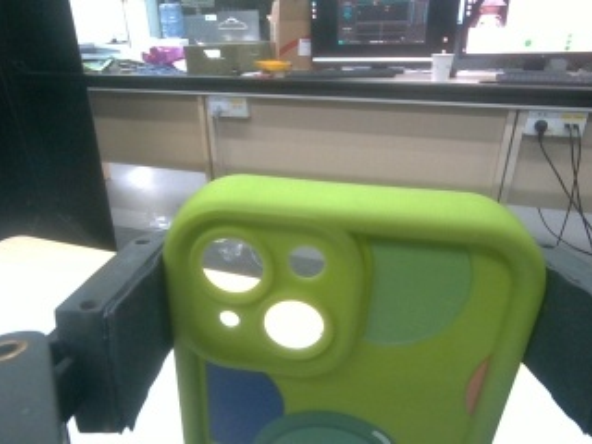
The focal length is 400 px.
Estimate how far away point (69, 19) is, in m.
1.192
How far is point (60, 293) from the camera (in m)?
0.451
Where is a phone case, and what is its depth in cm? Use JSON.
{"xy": [357, 291], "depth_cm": 8.0}
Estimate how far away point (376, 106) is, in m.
1.489
